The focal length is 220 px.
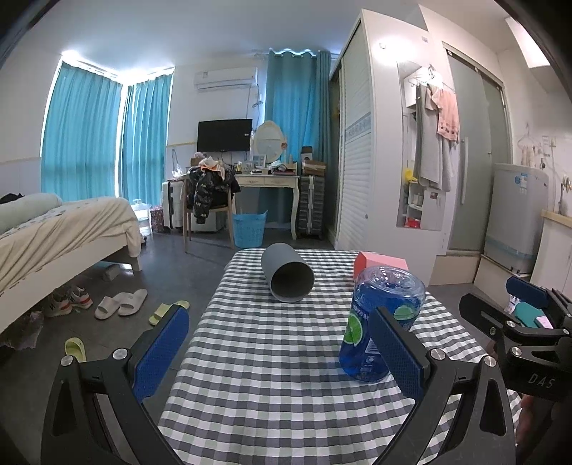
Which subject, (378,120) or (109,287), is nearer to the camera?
(378,120)

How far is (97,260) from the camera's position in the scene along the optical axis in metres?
1.035

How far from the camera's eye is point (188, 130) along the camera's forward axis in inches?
101.76

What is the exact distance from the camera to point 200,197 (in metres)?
1.665

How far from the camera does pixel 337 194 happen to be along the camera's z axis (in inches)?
86.35

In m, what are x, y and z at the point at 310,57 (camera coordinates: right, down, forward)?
(0.450, -2.573, 2.173)

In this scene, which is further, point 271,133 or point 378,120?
point 271,133

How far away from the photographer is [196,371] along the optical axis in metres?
0.196

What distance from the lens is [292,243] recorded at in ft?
7.734

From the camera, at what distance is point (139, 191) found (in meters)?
2.954

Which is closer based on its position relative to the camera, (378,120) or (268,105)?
(378,120)

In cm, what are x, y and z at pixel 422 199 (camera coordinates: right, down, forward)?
(98.0, -30.9, 124.1)

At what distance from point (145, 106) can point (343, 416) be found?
4.019 m

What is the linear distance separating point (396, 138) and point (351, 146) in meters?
0.627

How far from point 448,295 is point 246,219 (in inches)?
74.35

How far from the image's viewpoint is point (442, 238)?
1.297 metres

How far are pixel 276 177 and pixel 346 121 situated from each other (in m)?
0.951

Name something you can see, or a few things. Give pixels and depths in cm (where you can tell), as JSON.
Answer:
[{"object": "white wardrobe", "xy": [361, 161], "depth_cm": 141.6}, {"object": "checked tablecloth", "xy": [271, 378], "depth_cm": 19.8}, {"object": "blue plastic jar", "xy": [368, 302], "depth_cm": 17.0}, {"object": "bed", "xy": [63, 229]}, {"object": "grey cup", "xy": [287, 278], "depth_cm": 38.9}, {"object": "blue basket", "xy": [249, 229], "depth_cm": 207.3}]
